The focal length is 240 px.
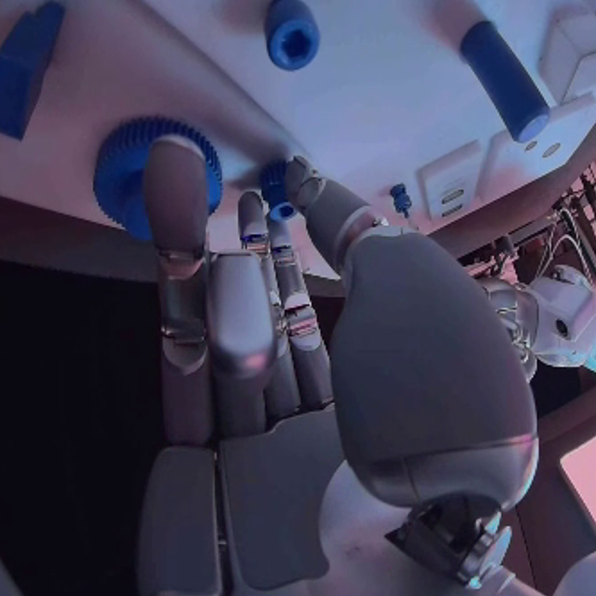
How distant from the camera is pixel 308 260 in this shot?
0.254 metres

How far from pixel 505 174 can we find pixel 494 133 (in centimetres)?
7.5

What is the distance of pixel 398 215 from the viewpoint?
21.3cm

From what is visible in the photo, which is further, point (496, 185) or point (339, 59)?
point (496, 185)

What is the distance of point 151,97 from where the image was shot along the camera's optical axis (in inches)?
2.67

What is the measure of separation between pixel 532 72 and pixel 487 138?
0.068m

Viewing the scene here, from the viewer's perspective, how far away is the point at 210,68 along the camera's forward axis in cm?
6.6

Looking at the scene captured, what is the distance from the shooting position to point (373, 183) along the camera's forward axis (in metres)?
0.155

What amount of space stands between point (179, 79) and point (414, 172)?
15.6 centimetres

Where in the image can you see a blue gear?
(124, 178)

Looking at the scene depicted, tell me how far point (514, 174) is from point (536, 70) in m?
0.150

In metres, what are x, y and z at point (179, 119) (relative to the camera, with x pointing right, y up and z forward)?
(-0.049, 0.054, 0.080)

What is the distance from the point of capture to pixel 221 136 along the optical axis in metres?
0.095

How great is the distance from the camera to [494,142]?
4.90 inches

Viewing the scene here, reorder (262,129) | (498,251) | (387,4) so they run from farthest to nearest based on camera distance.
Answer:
(498,251) > (262,129) > (387,4)

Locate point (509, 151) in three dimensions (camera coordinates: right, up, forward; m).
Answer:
(0.165, 0.092, 0.127)

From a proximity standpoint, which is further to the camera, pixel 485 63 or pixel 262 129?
pixel 262 129

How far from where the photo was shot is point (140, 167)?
8.1 cm
